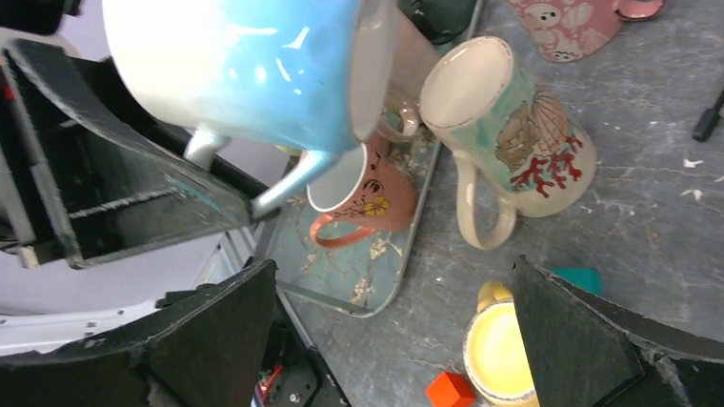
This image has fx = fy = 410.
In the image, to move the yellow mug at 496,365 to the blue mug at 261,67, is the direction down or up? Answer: up
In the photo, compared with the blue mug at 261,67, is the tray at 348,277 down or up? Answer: down
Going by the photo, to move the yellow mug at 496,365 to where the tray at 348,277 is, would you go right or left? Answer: left
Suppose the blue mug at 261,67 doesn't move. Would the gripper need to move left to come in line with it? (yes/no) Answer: yes
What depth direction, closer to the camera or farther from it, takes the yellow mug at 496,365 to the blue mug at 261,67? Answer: closer
